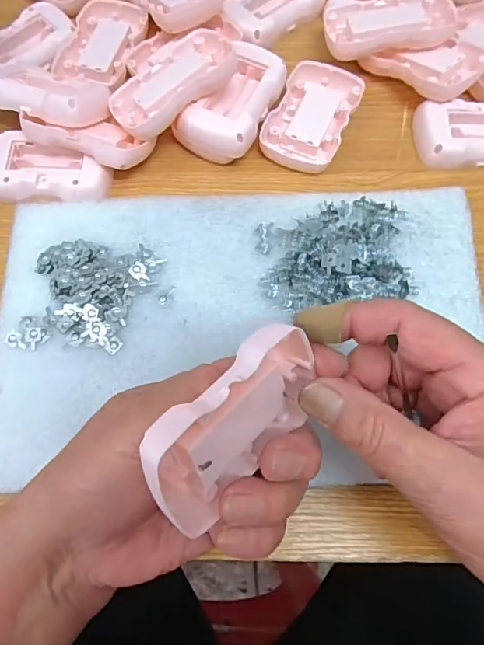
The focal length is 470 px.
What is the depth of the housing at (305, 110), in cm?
34.4
